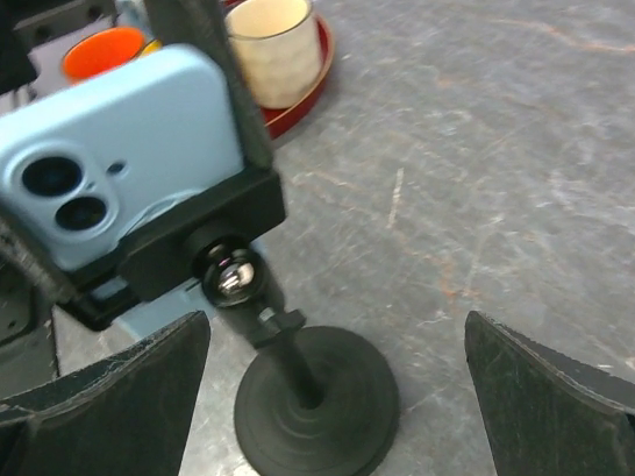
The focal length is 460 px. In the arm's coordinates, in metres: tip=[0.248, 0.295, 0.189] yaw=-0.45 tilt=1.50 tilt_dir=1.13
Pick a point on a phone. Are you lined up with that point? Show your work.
Phone: at (92, 161)
Going straight down, the gripper lands at: (370, 448)
Gap right in the image ≈ -0.065 m
Gap up in the image ≈ 0.031 m
Image right, in the arm's axes = (cos(yaw), sin(yaw)) = (cos(-0.45), sin(-0.45)) = (0.900, -0.435)
Image up, in the arm's axes = (-sin(yaw), cos(yaw)) = (0.435, 0.900)
Move = gap right × image right + gap up × image up = -0.065 × (0.900, -0.435) + 0.031 × (0.435, 0.900) = (-0.045, 0.056) m
Target = tip + move = (0.248, 0.295) + (-0.045, 0.056) = (0.203, 0.351) m
Length of the move = √((-0.045)² + 0.056²) = 0.072 m
Lined up (within 0.02 m)? 0.072 ≥ 0.02, so no
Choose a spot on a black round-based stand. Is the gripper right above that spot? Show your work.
Black round-based stand: at (312, 452)
Going straight down, the gripper lands at: (370, 448)
Gap right in the image ≈ -0.036 m
Gap up in the image ≈ -0.001 m
Image right, in the arm's axes = (cos(yaw), sin(yaw)) = (cos(-0.45), sin(-0.45)) = (0.900, -0.435)
Image up, in the arm's axes = (-sin(yaw), cos(yaw)) = (0.435, 0.900)
Move = gap right × image right + gap up × image up = -0.036 × (0.900, -0.435) + (-0.001) × (0.435, 0.900) = (-0.033, 0.015) m
Target = tip + move = (0.248, 0.295) + (-0.033, 0.015) = (0.215, 0.310) m
Length of the move = √((-0.033)² + 0.015²) = 0.036 m
Lined up (within 0.02 m)? 0.036 ≥ 0.02, so no
